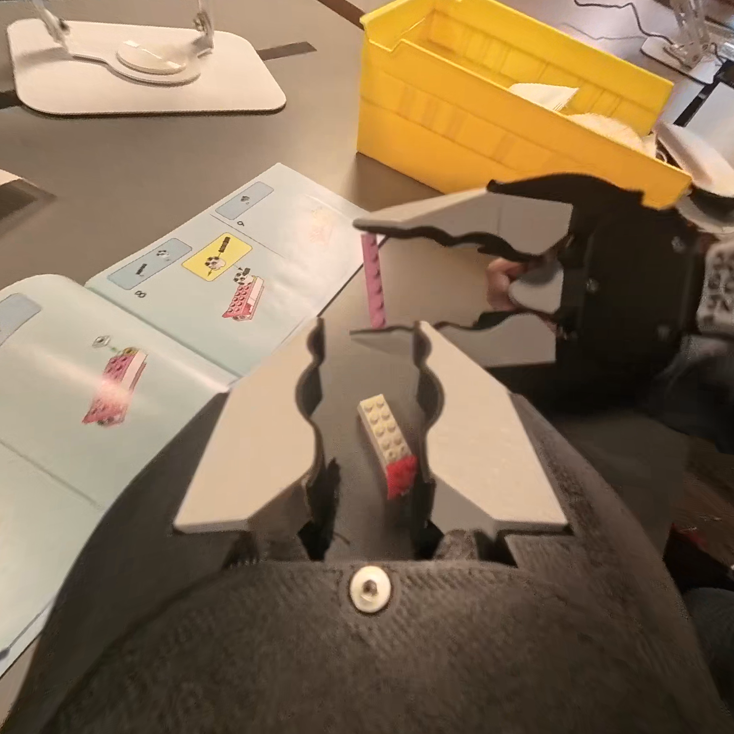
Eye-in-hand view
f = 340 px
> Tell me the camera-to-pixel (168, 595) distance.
about 5.4 cm
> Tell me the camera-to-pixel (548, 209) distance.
about 15.2 cm
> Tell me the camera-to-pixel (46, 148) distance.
about 26.4 cm
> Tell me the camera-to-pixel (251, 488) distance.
about 7.0 cm
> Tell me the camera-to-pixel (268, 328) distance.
about 22.8 cm
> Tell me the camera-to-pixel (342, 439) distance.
about 20.5 cm
